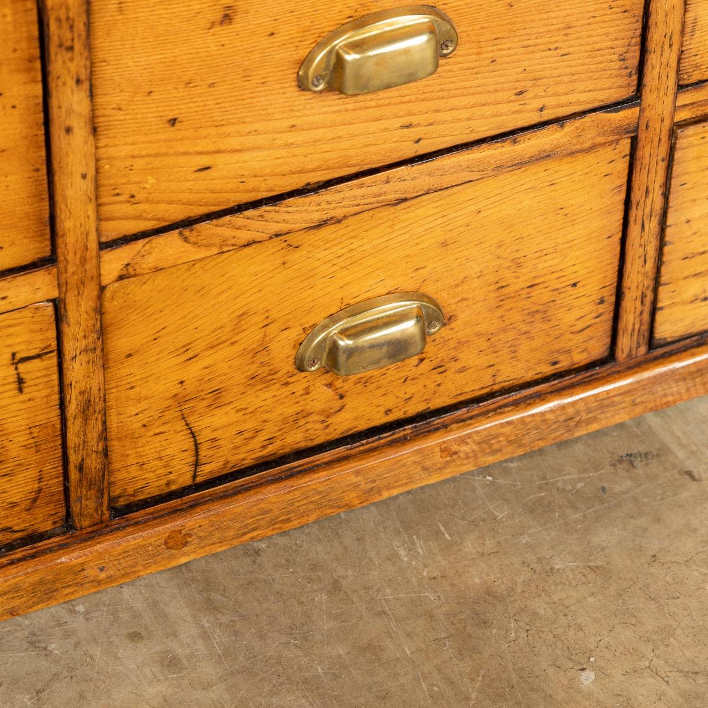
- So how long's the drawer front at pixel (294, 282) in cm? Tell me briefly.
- About 32.0cm.
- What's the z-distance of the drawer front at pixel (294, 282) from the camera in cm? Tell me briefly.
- Around 107.2cm.
